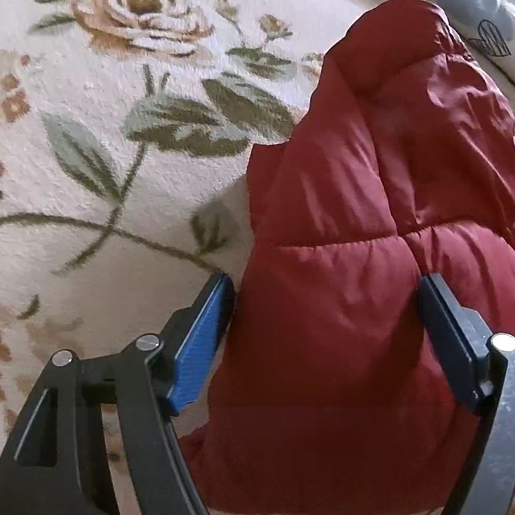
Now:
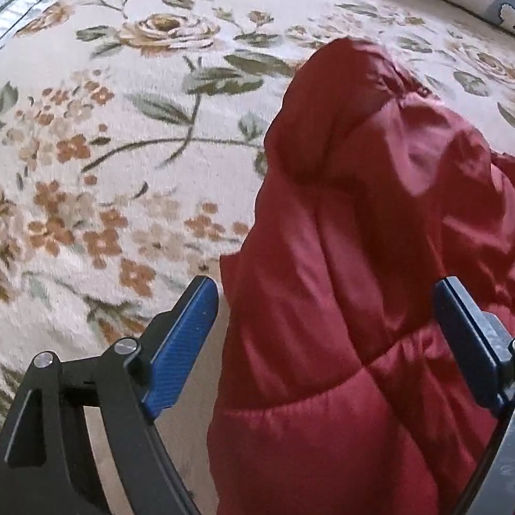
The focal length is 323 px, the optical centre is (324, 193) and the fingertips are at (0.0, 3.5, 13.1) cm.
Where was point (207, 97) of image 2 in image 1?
[155, 153]
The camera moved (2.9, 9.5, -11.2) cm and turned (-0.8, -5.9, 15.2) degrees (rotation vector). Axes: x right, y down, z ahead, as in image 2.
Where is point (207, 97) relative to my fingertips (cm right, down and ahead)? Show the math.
Match in image 1: (155, 153)
Lens distortion: too large to triangulate
Depth by eye ~ 30.2 cm
Right of the camera ~ -11.9 cm
Down from the camera ~ -9.7 cm
Offset = (right, down, depth) - fingertips = (-11.9, -9.7, 30.2) - (0.0, 3.5, 13.1) = (-11.9, -13.2, 17.1) cm
Between the fingers? no
